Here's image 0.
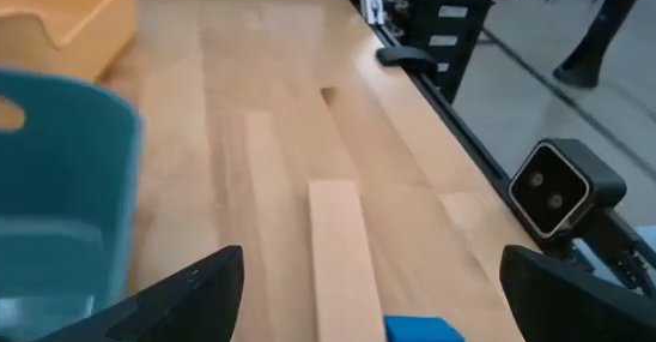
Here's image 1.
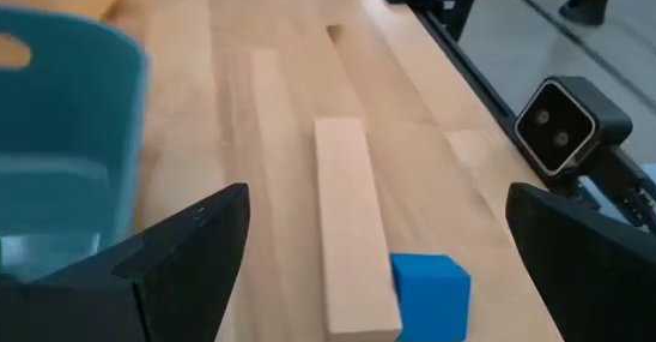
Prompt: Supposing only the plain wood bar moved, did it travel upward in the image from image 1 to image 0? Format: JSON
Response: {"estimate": "no"}

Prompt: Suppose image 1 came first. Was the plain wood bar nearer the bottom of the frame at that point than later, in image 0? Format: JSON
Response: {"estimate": "no"}

